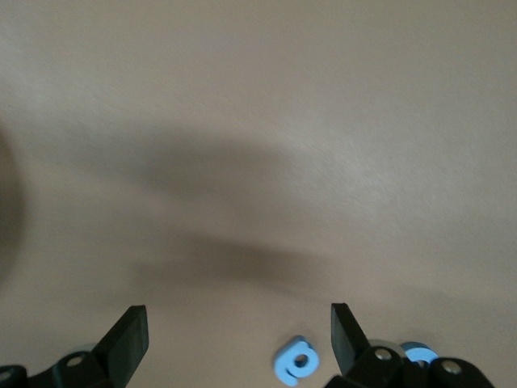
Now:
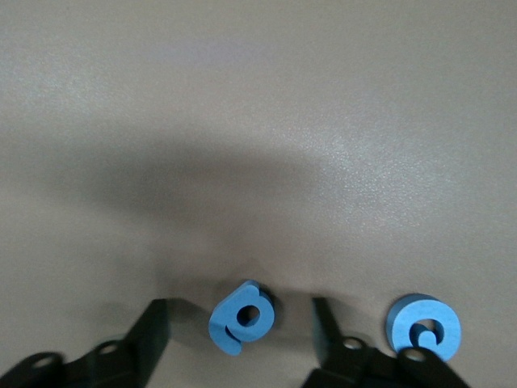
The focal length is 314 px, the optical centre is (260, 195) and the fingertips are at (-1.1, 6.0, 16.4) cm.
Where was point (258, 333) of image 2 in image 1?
[308, 371]
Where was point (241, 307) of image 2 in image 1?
[296, 355]
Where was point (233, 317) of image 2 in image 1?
[291, 362]
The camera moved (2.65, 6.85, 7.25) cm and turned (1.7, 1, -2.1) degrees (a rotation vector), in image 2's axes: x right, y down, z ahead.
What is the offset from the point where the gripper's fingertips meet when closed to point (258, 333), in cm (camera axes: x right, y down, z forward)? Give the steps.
In image 1: (308, 371)
Lens distortion: small
Corrected for the turn = (308, 371) rotated by (-1.7, -1, 2.1) degrees = (296, 385)
Disparity in y = 385 - 333 = 52 px
Pixels from centre = 385 - 195 = 190 px
Depth = (focal length * move down - pixels from centre * move ahead) / disparity = (314 * 6.85 - 190 * 7.25) / 52 = (2150.9 - 1377.5) / 52 = 773.4 / 52 = 14.9 cm
Right of the camera = (x - centre x) * depth / focal length = (258 - 260) * 14.9 / 314 = -0.1 cm
Down from the camera = (y - centre y) * depth / focal length = (333 - 195) * 14.9 / 314 = 6.5 cm
Offset = (right, down, depth) - fingertips = (-0.1, 6.5, 14.9) - (-1.1, 6.0, 16.4) = (1.0, 0.5, -1.5) cm
Between the fingers? yes
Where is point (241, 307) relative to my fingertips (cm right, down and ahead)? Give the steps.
In image 1: (296, 355)
Lens distortion: small
Corrected for the turn = (296, 355) rotated by (-1.7, -1, 2.1) degrees = (285, 368)
Disparity in y = 368 - 307 = 61 px
Pixels from centre = 368 - 195 = 173 px
Depth = (focal length * move down - pixels from centre * move ahead) / disparity = (314 * 6.85 - 173 * 7.25) / 61 = (2150.9 - 1254.25) / 61 = 896.65 / 61 = 14.7 cm
Right of the camera = (x - centre x) * depth / focal length = (241 - 260) * 14.7 / 314 = -0.9 cm
Down from the camera = (y - centre y) * depth / focal length = (307 - 195) * 14.7 / 314 = 5.2 cm
Offset = (right, down, depth) - fingertips = (-0.9, 5.2, 14.7) - (-1.1, 6.0, 16.4) = (0.2, -0.8, -1.7) cm
Between the fingers? yes
